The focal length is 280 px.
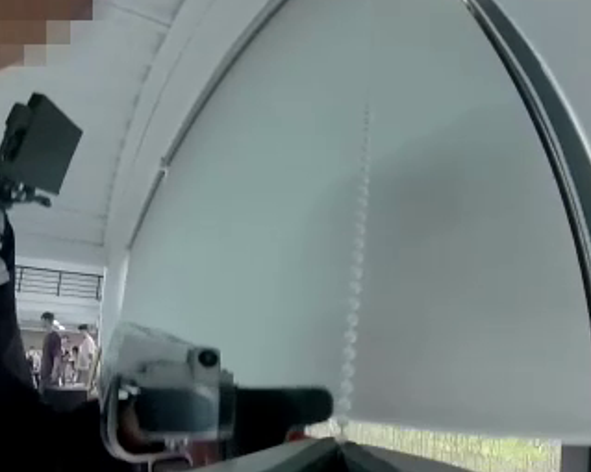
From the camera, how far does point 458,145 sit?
0.327 metres

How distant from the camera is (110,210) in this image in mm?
2861

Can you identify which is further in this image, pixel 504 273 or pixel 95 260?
pixel 95 260

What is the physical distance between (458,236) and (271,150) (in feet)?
1.760

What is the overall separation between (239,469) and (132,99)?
7.442ft

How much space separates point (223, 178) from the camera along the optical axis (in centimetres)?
95.0

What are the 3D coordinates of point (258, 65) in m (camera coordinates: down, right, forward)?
(-0.614, -0.143, 0.997)

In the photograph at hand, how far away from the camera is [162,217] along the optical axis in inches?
66.78

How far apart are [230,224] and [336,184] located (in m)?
0.404

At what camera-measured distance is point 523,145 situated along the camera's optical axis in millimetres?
264

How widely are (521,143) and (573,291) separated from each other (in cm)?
17.8

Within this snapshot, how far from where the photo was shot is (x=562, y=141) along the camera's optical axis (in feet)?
0.726

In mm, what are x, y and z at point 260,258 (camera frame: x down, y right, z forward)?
(49, -80, 641)

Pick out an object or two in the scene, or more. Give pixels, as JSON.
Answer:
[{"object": "chain", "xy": [352, 310]}]

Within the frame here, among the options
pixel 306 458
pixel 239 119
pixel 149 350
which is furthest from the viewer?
pixel 239 119

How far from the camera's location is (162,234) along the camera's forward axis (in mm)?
1592

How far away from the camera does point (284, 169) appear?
0.651m

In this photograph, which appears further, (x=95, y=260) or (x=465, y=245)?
(x=95, y=260)
